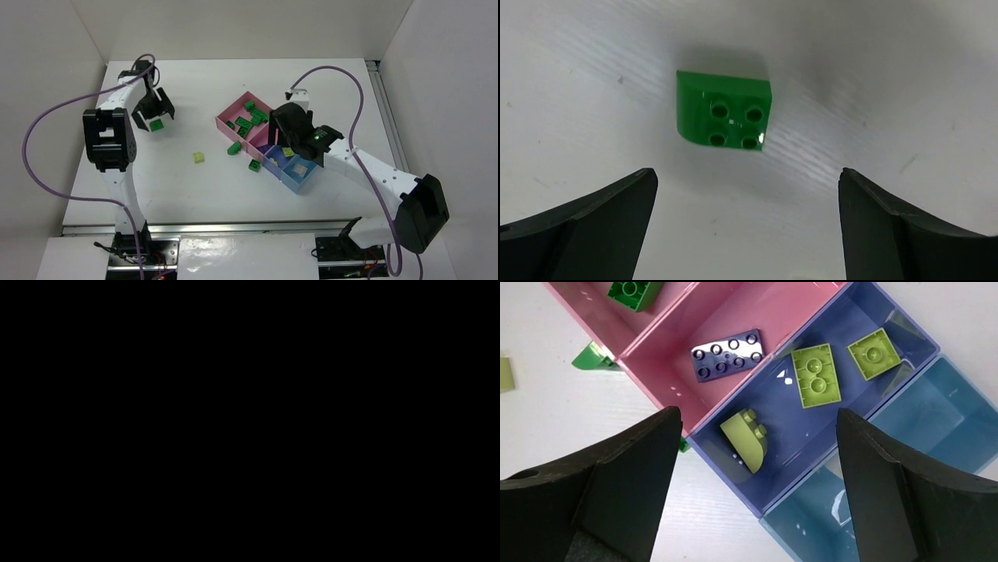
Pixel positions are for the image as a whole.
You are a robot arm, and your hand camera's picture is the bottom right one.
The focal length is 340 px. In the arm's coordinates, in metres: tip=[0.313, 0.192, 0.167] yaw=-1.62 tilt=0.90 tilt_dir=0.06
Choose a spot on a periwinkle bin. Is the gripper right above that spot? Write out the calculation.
Periwinkle bin: at (850, 311)
Where the gripper would land: (787, 397)
Error right in the image: about 0.054 m
Error up in the image: about 0.075 m
Image right, in the arm's axes = (cos(yaw), sin(yaw)) = (cos(-1.62), sin(-1.62)) = (-0.049, -0.999)
Image up, in the arm's axes = (-sin(yaw), cos(yaw)) = (0.999, -0.049)
Move = error right * image right + error up * image up = 0.054 * (-0.049, -0.999) + 0.075 * (0.999, -0.049) = (0.072, -0.058) m
Target = tip + move = (0.313, 0.192) + (0.072, -0.058) = (0.385, 0.134) m
Distance to move = sqrt(0.072^2 + (-0.058)^2) = 0.092 m
Lined up (within 0.02 m)? 0.092 >= 0.02, so no
